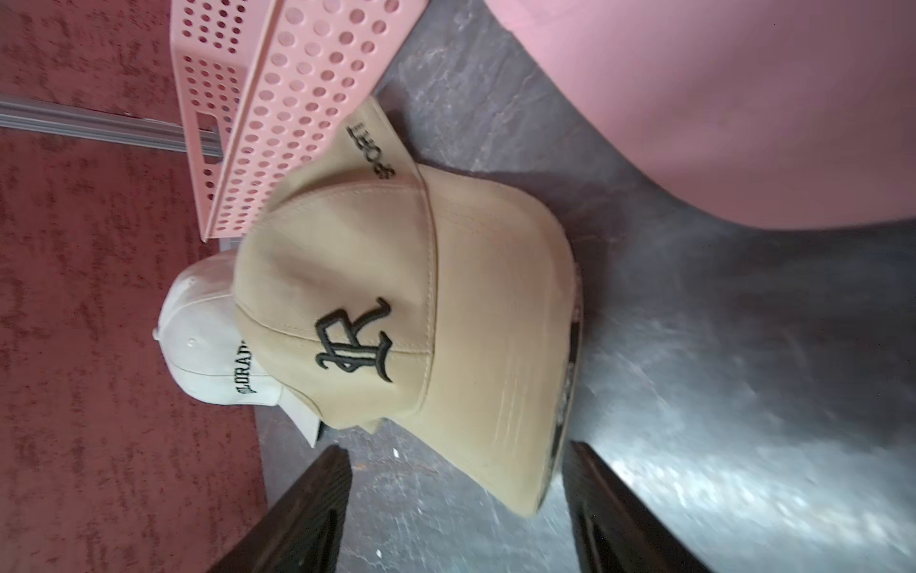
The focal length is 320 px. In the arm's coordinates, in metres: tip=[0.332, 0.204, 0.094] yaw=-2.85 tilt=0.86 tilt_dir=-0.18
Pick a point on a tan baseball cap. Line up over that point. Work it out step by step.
Tan baseball cap: pixel (405, 269)
Going straight down, the gripper lands at: (545, 404)
Gap right in the picture ≈ -0.079 m
Gap up in the picture ≈ 0.047 m
Picture right, in the arm's axes = (cos(yaw), sin(yaw)) = (cos(-2.85), sin(-2.85)) = (-0.958, -0.287)
Picture up, in the arm's axes = (-sin(yaw), cos(yaw)) = (0.287, -0.958)
Move = gap right · picture right + gap up · picture up = -0.079 · (-0.958, -0.287) + 0.047 · (0.287, -0.958) = (0.089, -0.022) m
New position = tip + move = (0.332, 0.204) + (0.089, -0.022) = (0.421, 0.182) m
Distance to move = √(0.089² + (-0.022)²) = 0.092 m
Already lined up (within 0.02 m)? 0.092 ≥ 0.02, so no
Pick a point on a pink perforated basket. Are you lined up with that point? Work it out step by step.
Pink perforated basket: pixel (278, 64)
Going straight down, the gripper lands at: (545, 404)
Gap right in the picture ≈ -0.161 m
Gap up in the picture ≈ 0.160 m
Picture right, in the arm's axes = (cos(yaw), sin(yaw)) = (cos(-2.85), sin(-2.85)) = (-0.958, -0.287)
Picture up, in the arm's axes = (-sin(yaw), cos(yaw)) = (0.287, -0.958)
Move = gap right · picture right + gap up · picture up = -0.161 · (-0.958, -0.287) + 0.160 · (0.287, -0.958) = (0.200, -0.107) m
New position = tip + move = (0.332, 0.204) + (0.200, -0.107) = (0.532, 0.097) m
Distance to move = √(0.200² + (-0.107)²) = 0.227 m
Lined up (within 0.02 m)? 0.227 ≥ 0.02, so no
